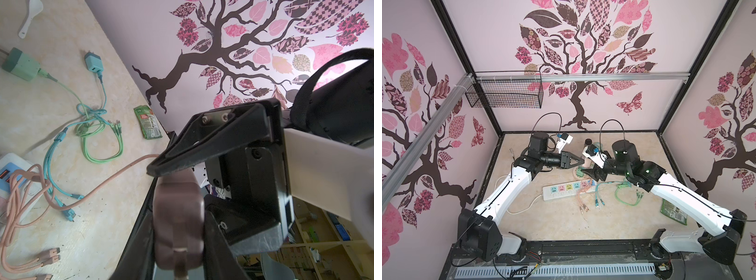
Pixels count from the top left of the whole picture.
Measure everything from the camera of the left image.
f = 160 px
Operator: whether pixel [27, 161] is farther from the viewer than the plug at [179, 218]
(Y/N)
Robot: Y.
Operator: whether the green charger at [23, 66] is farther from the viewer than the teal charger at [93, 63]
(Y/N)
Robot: N.
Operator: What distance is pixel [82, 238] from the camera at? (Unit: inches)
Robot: It's 12.4 in away.
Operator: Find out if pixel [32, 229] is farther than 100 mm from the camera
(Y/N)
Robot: Y.
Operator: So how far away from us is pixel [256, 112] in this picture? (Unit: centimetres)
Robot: About 10.3 cm from the camera.
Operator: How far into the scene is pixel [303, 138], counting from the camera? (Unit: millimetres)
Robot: The camera is 110 mm from pixel [303, 138].
